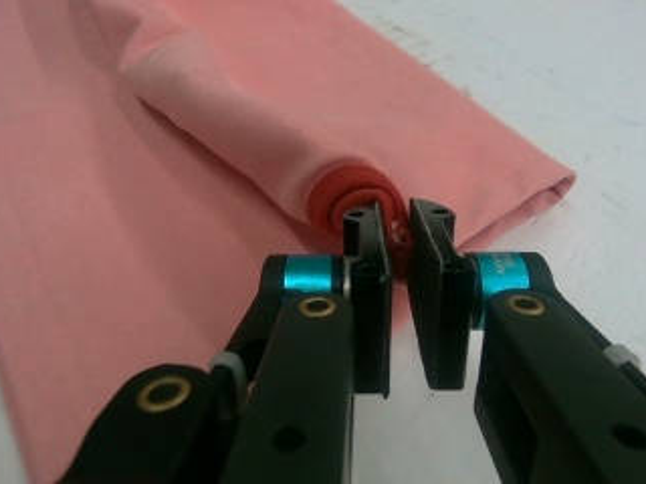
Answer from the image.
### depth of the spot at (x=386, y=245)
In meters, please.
Depth: 0.098 m.

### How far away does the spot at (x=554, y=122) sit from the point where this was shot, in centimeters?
Somewhere near 22.9 cm.

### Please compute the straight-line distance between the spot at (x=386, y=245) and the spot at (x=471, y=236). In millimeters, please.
~85 mm

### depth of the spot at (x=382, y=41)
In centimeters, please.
The camera is 26.8 cm from the spot at (x=382, y=41).

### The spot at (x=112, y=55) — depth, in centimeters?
Depth: 24.7 cm.

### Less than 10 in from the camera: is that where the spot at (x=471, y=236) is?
yes

